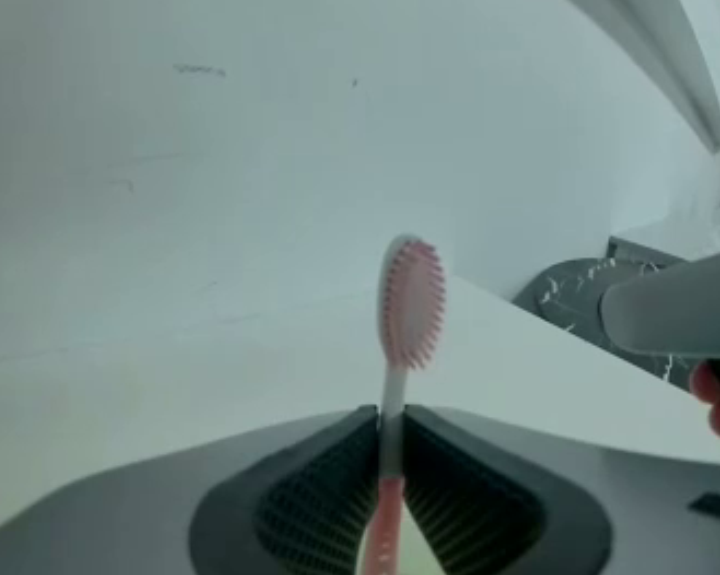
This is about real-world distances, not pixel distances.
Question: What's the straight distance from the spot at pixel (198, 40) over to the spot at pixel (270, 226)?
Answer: About 21.2 centimeters.

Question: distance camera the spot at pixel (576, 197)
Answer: About 69.9 centimeters.

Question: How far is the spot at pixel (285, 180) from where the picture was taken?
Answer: About 35.9 centimeters.

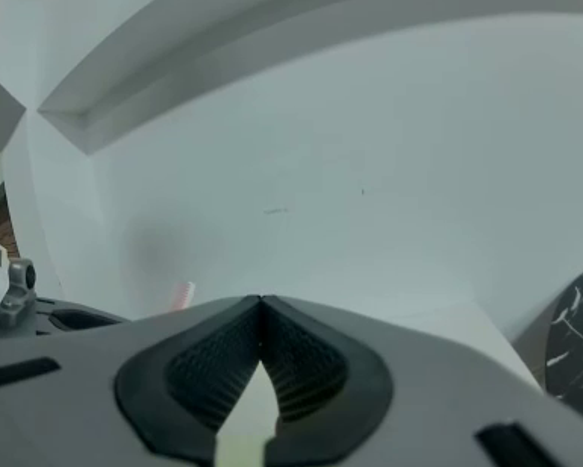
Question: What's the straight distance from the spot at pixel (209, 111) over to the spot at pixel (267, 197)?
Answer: About 22.8 centimeters.

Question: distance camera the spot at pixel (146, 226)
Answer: About 55.1 centimeters.

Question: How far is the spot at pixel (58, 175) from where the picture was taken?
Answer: About 43.7 centimeters.

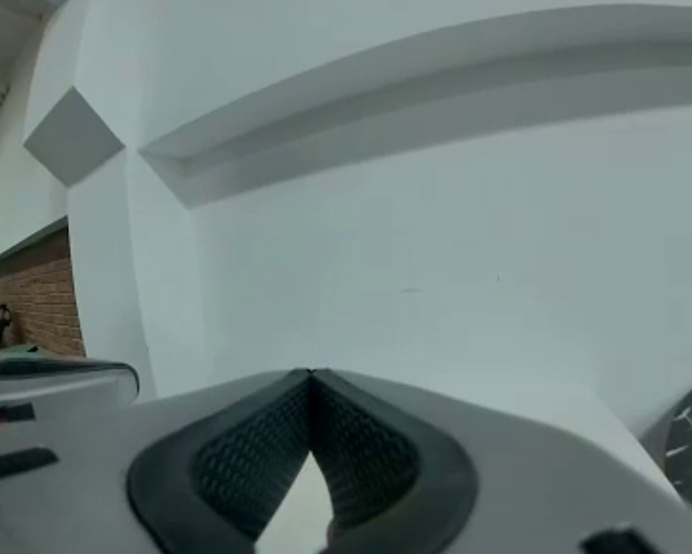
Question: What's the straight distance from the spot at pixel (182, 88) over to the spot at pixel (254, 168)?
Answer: About 26.1 centimeters.

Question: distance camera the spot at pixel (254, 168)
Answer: About 65.0 centimeters.

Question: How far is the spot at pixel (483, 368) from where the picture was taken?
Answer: About 57.9 centimeters.

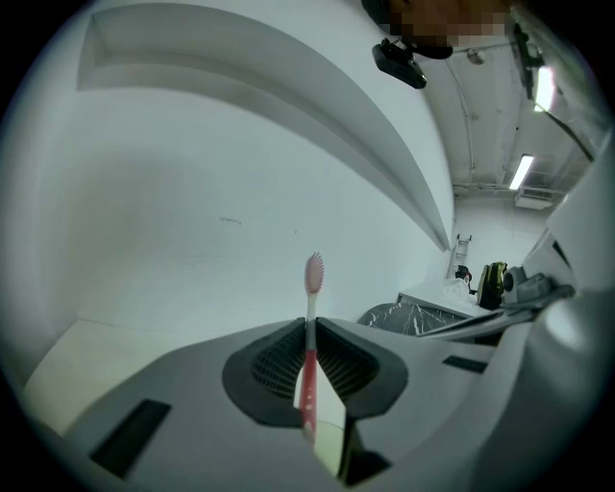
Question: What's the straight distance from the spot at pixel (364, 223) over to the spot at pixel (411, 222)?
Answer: About 64.9 centimeters.

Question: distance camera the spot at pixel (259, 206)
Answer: About 33.9 centimeters.

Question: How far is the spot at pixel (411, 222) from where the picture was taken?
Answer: About 94.6 centimeters.

